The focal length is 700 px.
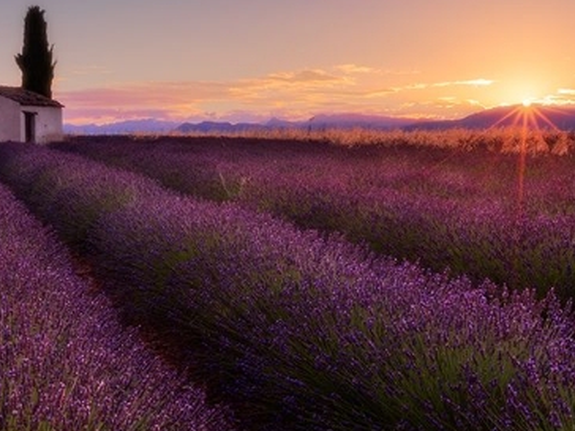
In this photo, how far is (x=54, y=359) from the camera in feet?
8.00

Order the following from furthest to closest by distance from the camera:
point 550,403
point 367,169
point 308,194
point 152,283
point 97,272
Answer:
point 367,169 > point 308,194 > point 97,272 > point 152,283 > point 550,403

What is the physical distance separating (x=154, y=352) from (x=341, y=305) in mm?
1544

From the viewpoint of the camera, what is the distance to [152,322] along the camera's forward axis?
522 centimetres

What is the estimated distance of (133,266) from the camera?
6.10m

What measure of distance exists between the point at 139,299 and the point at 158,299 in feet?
0.99

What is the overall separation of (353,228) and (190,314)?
2.61 meters

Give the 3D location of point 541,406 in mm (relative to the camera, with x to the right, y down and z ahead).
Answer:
(858, 660, 2514)

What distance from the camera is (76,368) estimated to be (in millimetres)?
2309

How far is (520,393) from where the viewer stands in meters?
2.50

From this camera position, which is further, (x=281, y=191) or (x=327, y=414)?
(x=281, y=191)

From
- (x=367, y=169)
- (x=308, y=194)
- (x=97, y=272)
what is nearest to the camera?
(x=97, y=272)

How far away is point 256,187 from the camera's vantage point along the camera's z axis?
9.72 meters

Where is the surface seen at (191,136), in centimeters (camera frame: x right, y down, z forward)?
(-627, -513, 4520)

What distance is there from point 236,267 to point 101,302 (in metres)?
0.88

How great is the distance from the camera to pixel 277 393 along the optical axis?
10.9 ft

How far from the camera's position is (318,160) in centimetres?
1584

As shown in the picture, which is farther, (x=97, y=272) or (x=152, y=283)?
(x=97, y=272)

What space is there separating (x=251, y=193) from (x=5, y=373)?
7.35 m

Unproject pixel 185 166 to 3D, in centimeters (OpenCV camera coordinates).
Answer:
(-210, -100, 1422)

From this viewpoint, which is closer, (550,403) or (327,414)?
(550,403)

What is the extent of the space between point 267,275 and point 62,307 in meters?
1.30

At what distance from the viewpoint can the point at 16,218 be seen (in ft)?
20.9
